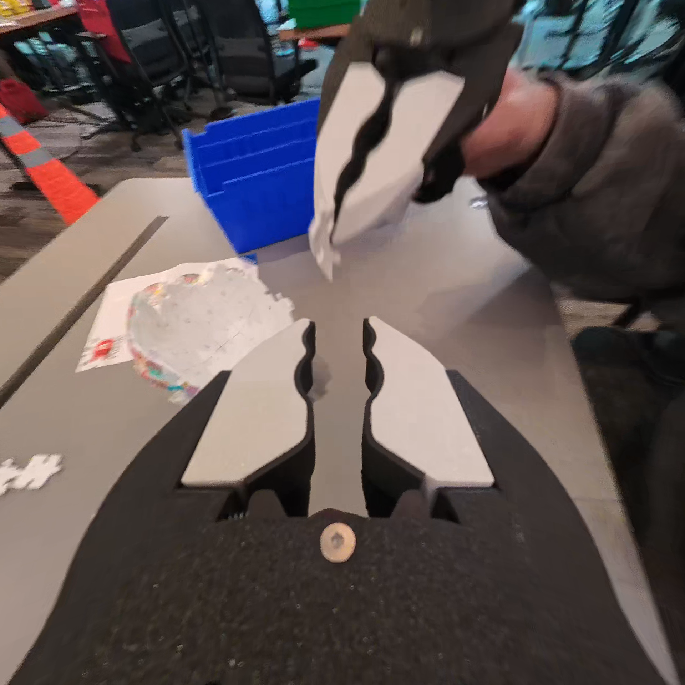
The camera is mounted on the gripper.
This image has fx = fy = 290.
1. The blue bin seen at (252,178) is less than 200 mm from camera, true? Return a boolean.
False
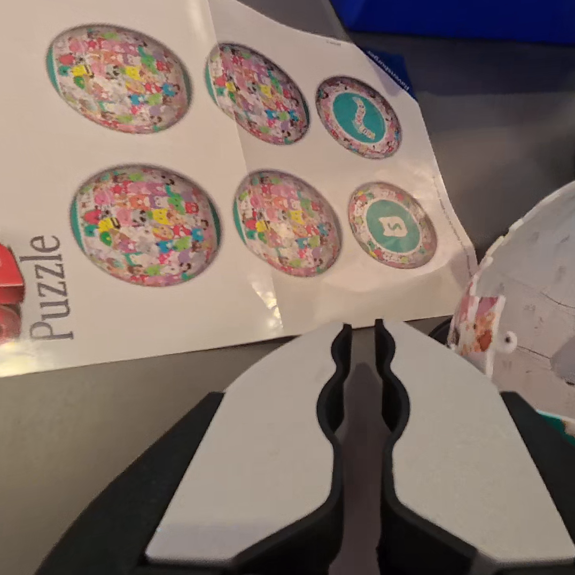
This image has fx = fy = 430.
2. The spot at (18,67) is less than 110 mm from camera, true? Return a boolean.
False
